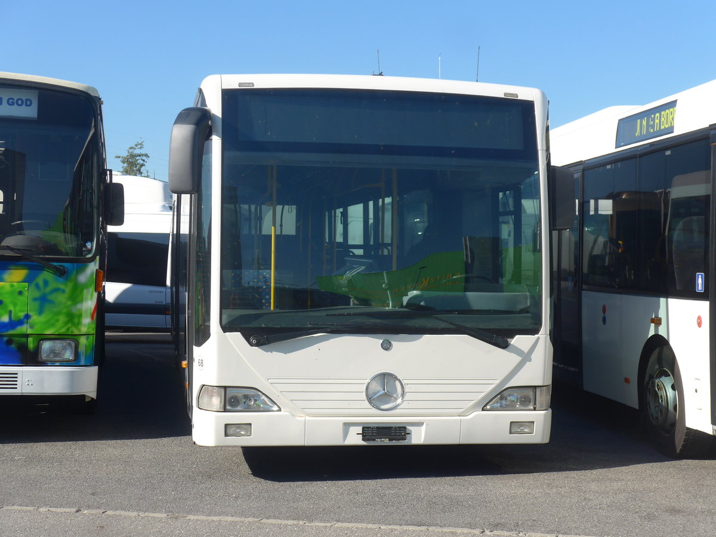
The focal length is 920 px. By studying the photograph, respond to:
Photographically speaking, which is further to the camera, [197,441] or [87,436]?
[87,436]

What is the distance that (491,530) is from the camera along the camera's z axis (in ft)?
17.6

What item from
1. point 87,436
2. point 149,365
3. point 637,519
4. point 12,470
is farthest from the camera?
point 149,365

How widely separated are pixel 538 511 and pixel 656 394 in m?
2.40

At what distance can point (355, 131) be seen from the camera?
6.50 meters

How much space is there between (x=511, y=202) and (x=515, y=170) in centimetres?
24

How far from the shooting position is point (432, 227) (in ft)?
21.2

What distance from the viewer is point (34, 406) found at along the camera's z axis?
10023 millimetres

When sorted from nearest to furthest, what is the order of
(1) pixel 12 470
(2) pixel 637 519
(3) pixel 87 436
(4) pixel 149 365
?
(2) pixel 637 519, (1) pixel 12 470, (3) pixel 87 436, (4) pixel 149 365

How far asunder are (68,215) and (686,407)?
17.0 feet

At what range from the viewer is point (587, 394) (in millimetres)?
11570

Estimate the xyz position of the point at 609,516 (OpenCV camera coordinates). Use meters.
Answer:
(1.55, 1.53, 5.68)

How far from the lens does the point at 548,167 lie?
6754 mm

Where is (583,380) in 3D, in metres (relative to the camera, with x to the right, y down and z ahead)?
(2.26, 1.13, 9.24)

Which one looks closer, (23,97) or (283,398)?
(283,398)

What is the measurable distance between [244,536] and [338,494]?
1.12 meters

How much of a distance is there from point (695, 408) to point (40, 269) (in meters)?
5.29

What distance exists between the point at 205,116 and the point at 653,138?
3862 millimetres

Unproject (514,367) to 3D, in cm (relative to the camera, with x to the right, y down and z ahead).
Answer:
(110, 70, 646)

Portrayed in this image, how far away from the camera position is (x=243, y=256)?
20.5 feet

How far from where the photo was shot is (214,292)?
6234mm

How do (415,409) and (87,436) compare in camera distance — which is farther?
(87,436)

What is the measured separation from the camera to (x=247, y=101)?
21.1 ft
